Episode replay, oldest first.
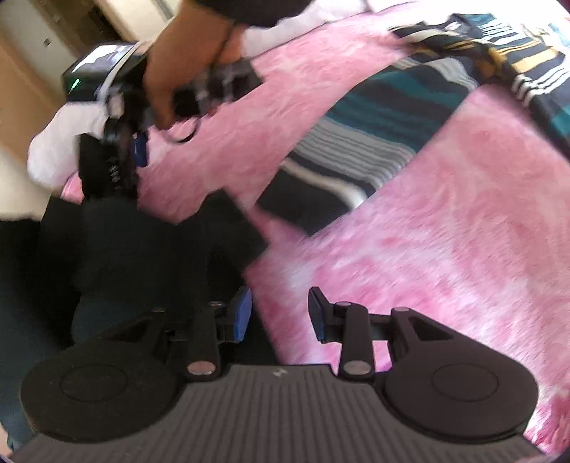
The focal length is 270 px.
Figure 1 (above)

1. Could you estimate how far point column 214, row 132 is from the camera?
Approx. 41.6 centimetres.
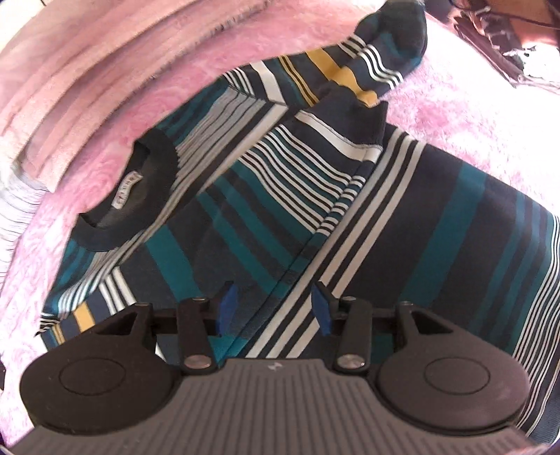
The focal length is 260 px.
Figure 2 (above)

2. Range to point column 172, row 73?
Approx. 39.1 centimetres.
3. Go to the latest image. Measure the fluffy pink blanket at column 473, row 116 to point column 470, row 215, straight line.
Approx. 16.3 centimetres.
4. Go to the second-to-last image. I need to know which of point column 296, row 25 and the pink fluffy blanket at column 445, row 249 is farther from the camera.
Point column 296, row 25.
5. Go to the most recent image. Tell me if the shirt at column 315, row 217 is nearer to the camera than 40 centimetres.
Yep.
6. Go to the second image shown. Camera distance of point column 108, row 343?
Approx. 6.0 centimetres.
